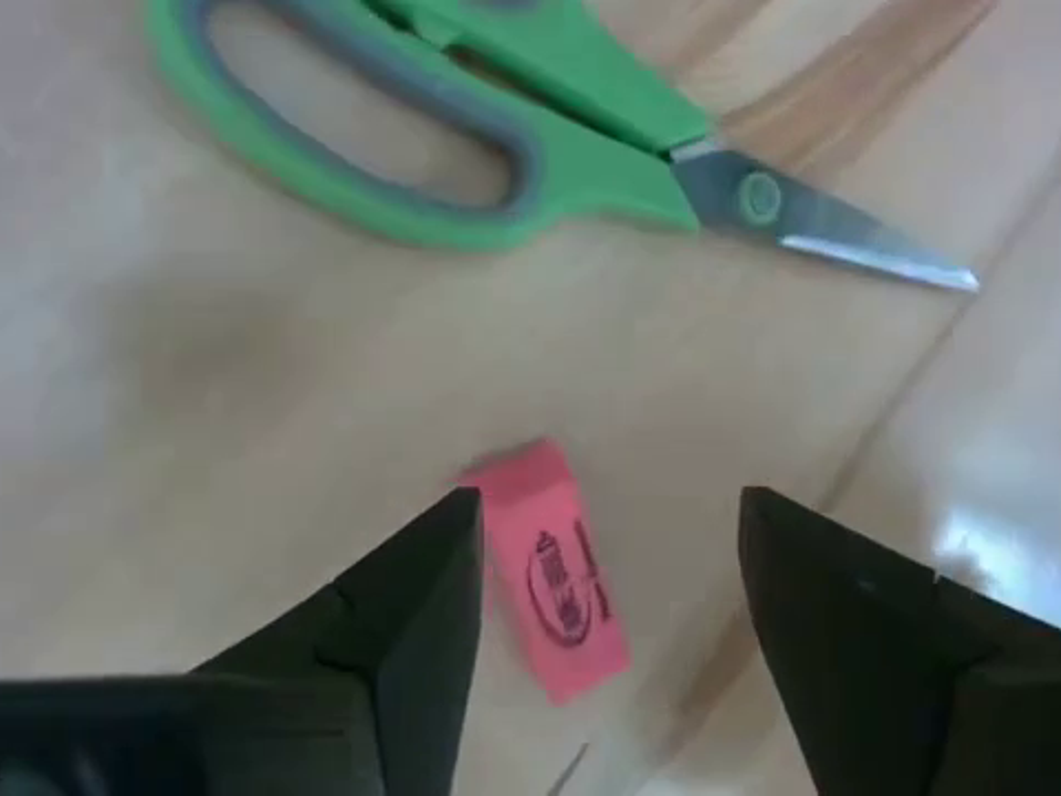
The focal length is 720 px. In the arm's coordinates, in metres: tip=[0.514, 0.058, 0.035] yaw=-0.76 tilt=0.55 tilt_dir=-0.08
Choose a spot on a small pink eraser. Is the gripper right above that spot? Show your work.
Small pink eraser: at (558, 584)
Spot straight below the gripper: (540, 488)
Offset right in the image ≈ 0.004 m
Offset up in the image ≈ -0.020 m
Image right, in the arm's axes = (cos(yaw), sin(yaw)) = (cos(-0.76), sin(-0.76)) = (0.725, -0.689)
Image up, in the arm's axes = (-sin(yaw), cos(yaw)) = (0.689, 0.725)
Move = offset right · image right + offset up · image up = 0.004 · (0.725, -0.689) + (-0.020) · (0.689, 0.725) = (-0.011, -0.017) m
Target = tip + move = (0.514, 0.058) + (-0.011, -0.017) = (0.503, 0.041) m
Length of the move = √((-0.011)² + (-0.017)²) = 0.02025 m
Lined up (within 0.02 m)? 0.02025 ≥ 0.02, so no
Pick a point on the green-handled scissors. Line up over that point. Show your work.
Green-handled scissors: at (500, 111)
Spot straight below the gripper: (540, 488)
Offset right in the image ≈ -0.009 m
Offset up in the image ≈ 0.069 m
Image right, in the arm's axes = (cos(yaw), sin(yaw)) = (cos(-0.76), sin(-0.76)) = (0.725, -0.689)
Image up, in the arm's axes = (-sin(yaw), cos(yaw)) = (0.689, 0.725)
Move = offset right · image right + offset up · image up = -0.009 · (0.725, -0.689) + 0.069 · (0.689, 0.725) = (0.041, 0.056) m
Target = tip + move = (0.514, 0.058) + (0.041, 0.056) = (0.555, 0.114) m
Length of the move = √(0.041² + 0.056²) = 0.069 m
Lined up before moving (within 0.02 m)? 0.069 ≥ 0.02, so no
